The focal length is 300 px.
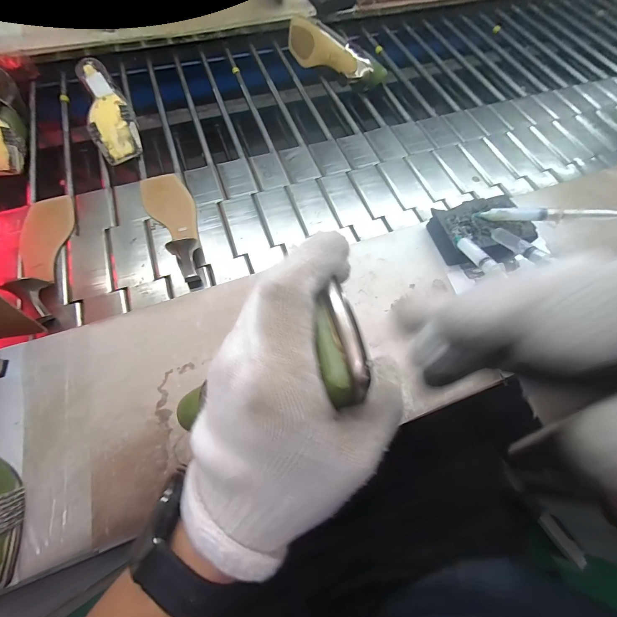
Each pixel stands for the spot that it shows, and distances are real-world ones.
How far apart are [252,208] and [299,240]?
0.359ft

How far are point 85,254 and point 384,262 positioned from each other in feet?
1.552

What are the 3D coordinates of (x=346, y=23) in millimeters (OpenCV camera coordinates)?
(107, -787, 847)

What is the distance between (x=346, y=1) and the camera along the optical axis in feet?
2.640

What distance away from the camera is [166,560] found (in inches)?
5.52

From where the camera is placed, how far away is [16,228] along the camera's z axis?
50.7 cm

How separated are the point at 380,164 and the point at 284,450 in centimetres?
62.6

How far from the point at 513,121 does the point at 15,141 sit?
3.333 feet

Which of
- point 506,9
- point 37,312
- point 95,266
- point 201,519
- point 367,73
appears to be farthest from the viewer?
point 506,9

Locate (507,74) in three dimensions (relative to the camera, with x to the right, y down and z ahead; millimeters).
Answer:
(513, -602, 790)

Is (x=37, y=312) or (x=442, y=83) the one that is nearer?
(x=37, y=312)

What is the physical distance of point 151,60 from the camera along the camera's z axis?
2.398 ft

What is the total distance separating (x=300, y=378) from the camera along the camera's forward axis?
130mm

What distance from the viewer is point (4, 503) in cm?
27.4

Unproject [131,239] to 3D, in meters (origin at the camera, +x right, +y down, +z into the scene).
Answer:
(-0.296, -0.116, 0.503)

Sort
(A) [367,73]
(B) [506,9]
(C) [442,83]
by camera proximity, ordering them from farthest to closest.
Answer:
(B) [506,9] > (C) [442,83] > (A) [367,73]

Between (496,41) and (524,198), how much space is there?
62.7 cm

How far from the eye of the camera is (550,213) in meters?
0.405

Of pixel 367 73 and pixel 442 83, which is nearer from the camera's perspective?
pixel 367 73

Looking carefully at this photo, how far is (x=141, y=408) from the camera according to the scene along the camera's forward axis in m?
0.339

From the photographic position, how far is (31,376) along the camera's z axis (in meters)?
0.349

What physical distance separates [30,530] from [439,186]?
29.97 inches
